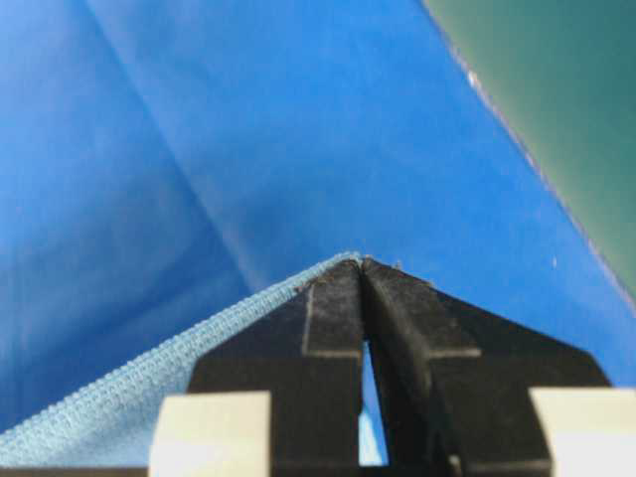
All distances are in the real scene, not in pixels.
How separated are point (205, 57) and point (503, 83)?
0.166 meters

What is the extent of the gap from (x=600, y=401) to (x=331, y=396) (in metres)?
0.033

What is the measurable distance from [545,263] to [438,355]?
0.845ft

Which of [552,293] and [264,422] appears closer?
[264,422]

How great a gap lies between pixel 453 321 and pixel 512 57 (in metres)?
0.303

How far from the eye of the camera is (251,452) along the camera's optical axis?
0.077 m

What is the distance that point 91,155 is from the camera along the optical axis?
0.335m

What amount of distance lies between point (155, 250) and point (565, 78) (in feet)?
0.802

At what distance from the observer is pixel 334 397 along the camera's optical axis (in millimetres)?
79

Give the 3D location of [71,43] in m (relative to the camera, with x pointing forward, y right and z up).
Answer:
(0.354, -0.133, 0.112)

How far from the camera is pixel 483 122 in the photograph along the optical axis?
0.352m

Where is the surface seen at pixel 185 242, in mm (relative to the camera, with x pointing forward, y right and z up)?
(323, -64, 2)

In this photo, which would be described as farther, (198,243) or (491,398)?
(198,243)

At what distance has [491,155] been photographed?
34.6 centimetres

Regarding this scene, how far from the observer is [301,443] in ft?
0.252

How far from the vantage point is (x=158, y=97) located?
0.347 m

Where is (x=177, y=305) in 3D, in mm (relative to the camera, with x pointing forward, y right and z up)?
(314, -66, -28)

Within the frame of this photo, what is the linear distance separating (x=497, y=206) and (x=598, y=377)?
26.4 centimetres

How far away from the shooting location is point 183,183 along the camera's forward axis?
33.2 centimetres

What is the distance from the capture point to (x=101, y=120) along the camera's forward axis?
1.118 ft
